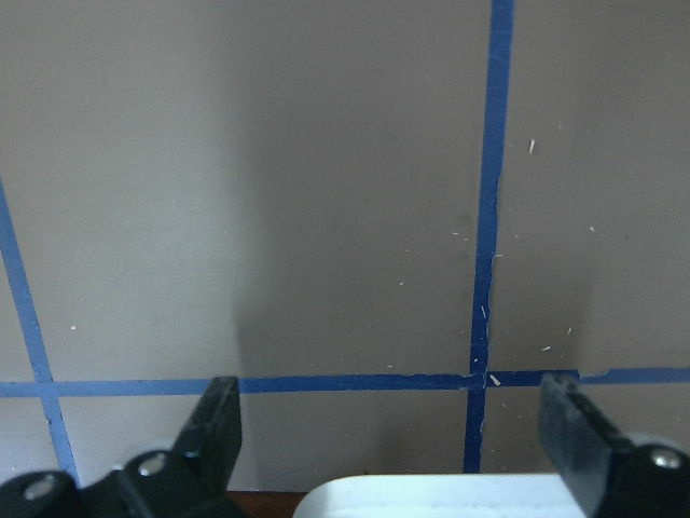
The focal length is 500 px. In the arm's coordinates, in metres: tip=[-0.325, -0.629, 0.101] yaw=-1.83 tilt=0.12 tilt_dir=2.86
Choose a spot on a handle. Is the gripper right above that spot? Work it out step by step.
Handle: pixel (431, 500)
Going straight down, the gripper lands at: (380, 271)
Gap right in the picture ≈ 0.009 m
Gap up in the picture ≈ -0.010 m
Picture right, in the arm's axes = (cos(yaw), sin(yaw)) = (cos(-1.83), sin(-1.83)) = (-0.256, -0.967)
Picture up, in the arm's axes = (-sin(yaw), cos(yaw)) = (0.967, -0.256)
Move = gap right · picture right + gap up · picture up = 0.009 · (-0.256, -0.967) + (-0.010) · (0.967, -0.256) = (-0.012, -0.006) m
Goal = tip + move = (-0.325, -0.629) + (-0.012, -0.006) = (-0.337, -0.635) m
Length of the move = √((-0.012)² + (-0.006)²) = 0.013 m
Lined up (within 0.02 m)? 0.013 < 0.02, so yes
